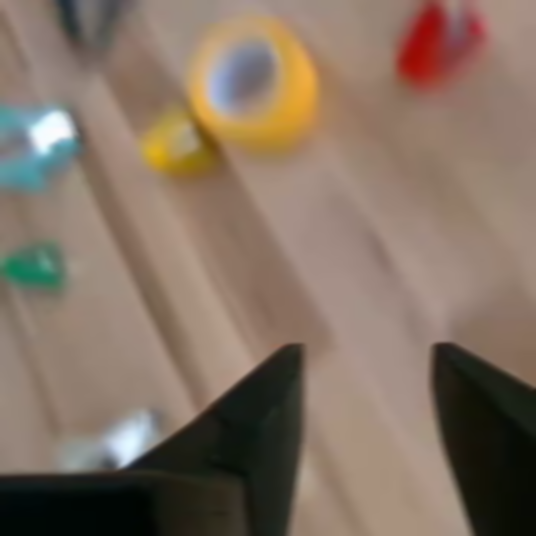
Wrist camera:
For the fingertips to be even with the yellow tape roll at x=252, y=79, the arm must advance 190 mm.
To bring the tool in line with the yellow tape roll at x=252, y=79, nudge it left.
